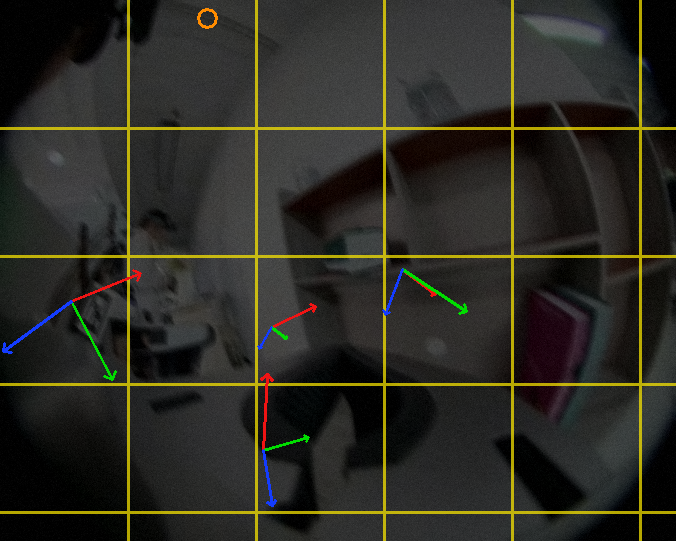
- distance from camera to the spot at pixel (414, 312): 36 cm
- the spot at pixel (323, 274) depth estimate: 47 cm
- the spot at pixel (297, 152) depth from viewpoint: 53 cm
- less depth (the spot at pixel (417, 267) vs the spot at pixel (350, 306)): The spot at pixel (417, 267)
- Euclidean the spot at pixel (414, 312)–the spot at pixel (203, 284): 324 cm
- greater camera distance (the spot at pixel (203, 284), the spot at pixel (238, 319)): The spot at pixel (203, 284)
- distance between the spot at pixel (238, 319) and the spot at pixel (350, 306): 124 cm
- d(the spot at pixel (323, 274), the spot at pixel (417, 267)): 29 cm
